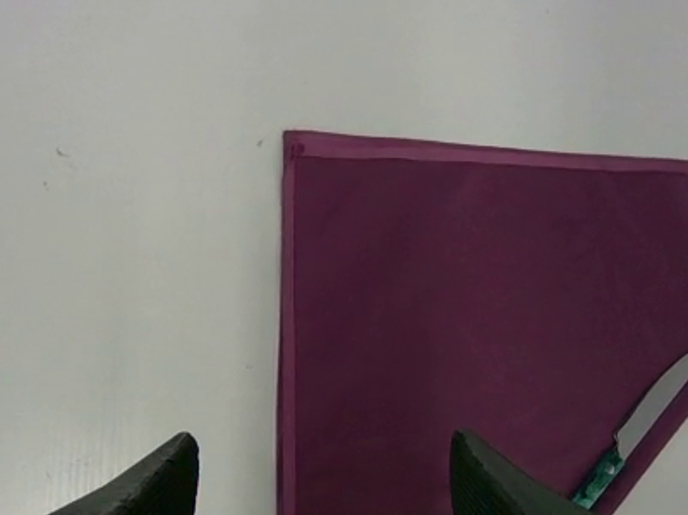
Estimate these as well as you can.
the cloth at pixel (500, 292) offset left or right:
0.125 m to the right
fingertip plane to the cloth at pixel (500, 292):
0.248 m
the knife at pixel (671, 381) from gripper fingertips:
0.417 m
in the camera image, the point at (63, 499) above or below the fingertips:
below
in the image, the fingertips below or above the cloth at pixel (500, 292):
below
